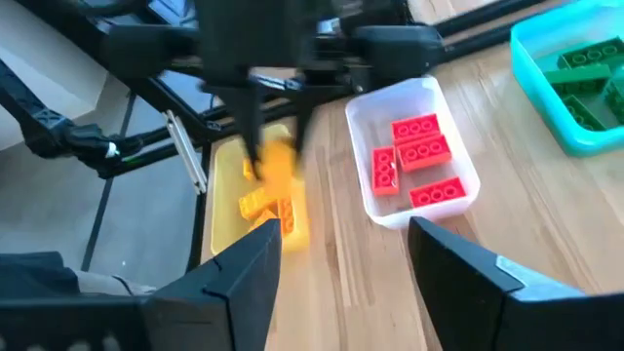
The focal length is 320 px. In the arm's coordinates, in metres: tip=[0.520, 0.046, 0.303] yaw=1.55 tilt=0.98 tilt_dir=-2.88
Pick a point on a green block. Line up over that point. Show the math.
Green block: at (581, 81)
Where the gripper would land: (432, 331)
Gap right in the image ≈ 0.228 m
Gap up in the image ≈ 0.262 m
Image right, in the arm's axes = (cos(yaw), sin(yaw)) = (cos(1.55), sin(1.55)) = (0.021, 1.000)
Image up, in the arm's axes = (-sin(yaw), cos(yaw)) = (-1.000, 0.021)
Move = gap right * image right + gap up * image up = 0.228 * (0.021, 1.000) + 0.262 * (-1.000, 0.021) = (-0.257, 0.234) m
Goal = tip + move = (0.520, 0.046) + (-0.257, 0.234) = (0.263, 0.280) m
Distance to move = sqrt((-0.257)^2 + 0.234^2) = 0.348 m
Lined up before the move (within 0.02 m)? 0.348 >= 0.02, so no
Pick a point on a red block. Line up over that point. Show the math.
Red block: at (441, 191)
Where the gripper would land: (432, 331)
Gap right in the image ≈ 0.041 m
Gap up in the image ≈ 0.147 m
Image right, in the arm's axes = (cos(yaw), sin(yaw)) = (cos(1.55), sin(1.55)) = (0.021, 1.000)
Image up, in the arm's axes = (-sin(yaw), cos(yaw)) = (-1.000, 0.021)
Move = gap right * image right + gap up * image up = 0.041 * (0.021, 1.000) + 0.147 * (-1.000, 0.021) = (-0.146, 0.044) m
Goal = tip + move = (0.520, 0.046) + (-0.146, 0.044) = (0.374, 0.090) m
Distance to move = sqrt((-0.146)^2 + 0.044^2) = 0.152 m
Lined up before the move (within 0.02 m)? 0.152 >= 0.02, so no
